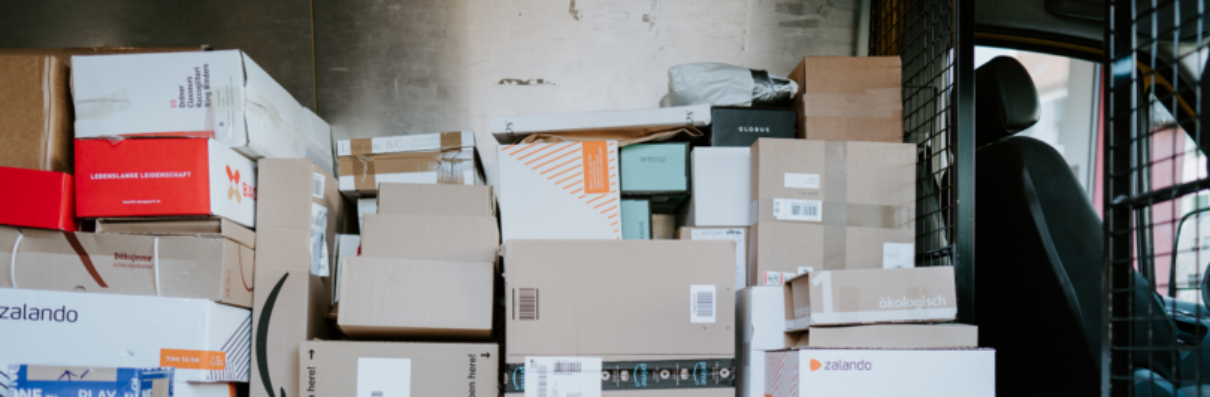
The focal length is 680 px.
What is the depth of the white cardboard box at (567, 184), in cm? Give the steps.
Endpoints: (498, 191), (619, 191)
Real size ≈ 32.7 cm
Size in pixels = 619 - 498 = 121 px
Depth = focal length * real size / size in pixels = 680 * 32.7 / 121 = 183.8 cm
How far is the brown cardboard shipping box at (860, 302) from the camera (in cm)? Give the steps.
Endpoints: (785, 302), (956, 290)
Real size ≈ 36.8 cm
Size in pixels = sqrt((956 - 785)^2 + (302 - 290)^2) = 171 px
Depth = focal length * real size / size in pixels = 680 * 36.8 / 171 = 146.3 cm
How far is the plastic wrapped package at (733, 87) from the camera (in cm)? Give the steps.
Endpoints: (668, 84), (798, 85)
Real size ≈ 37.6 cm
Size in pixels = sqrt((798 - 668)^2 + (85 - 84)^2) = 130 px
Depth = focal length * real size / size in pixels = 680 * 37.6 / 130 = 196.7 cm
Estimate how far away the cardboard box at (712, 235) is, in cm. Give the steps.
Endpoints: (679, 238), (747, 238)
Real size ≈ 18.5 cm
Size in pixels = 747 - 679 = 68 px
Depth = focal length * real size / size in pixels = 680 * 18.5 / 68 = 185.0 cm
